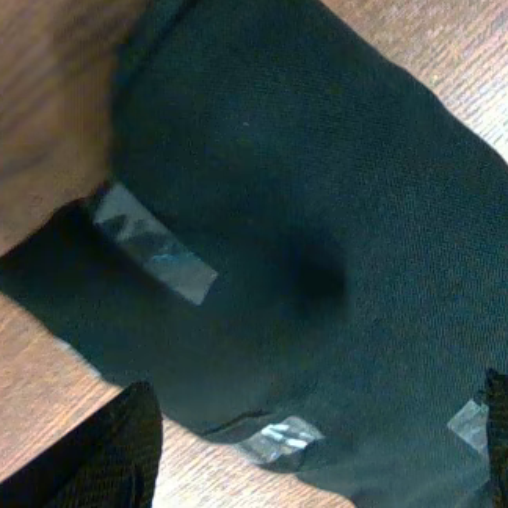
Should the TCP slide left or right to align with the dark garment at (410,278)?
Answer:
right
